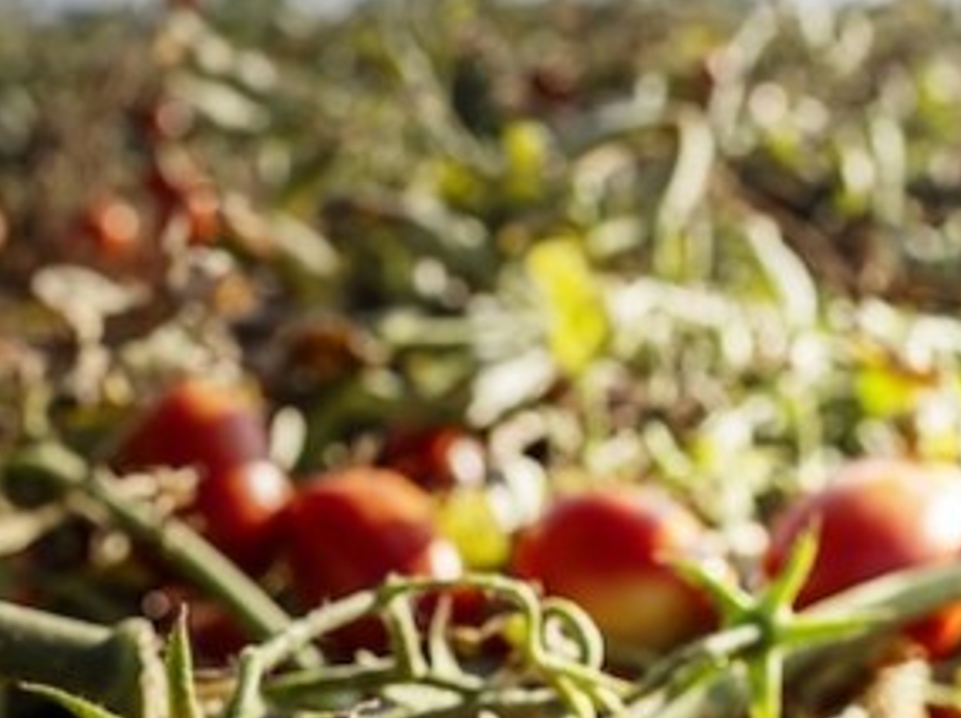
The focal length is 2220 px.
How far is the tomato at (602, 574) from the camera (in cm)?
41.3
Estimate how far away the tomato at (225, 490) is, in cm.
46.1
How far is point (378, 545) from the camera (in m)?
0.438
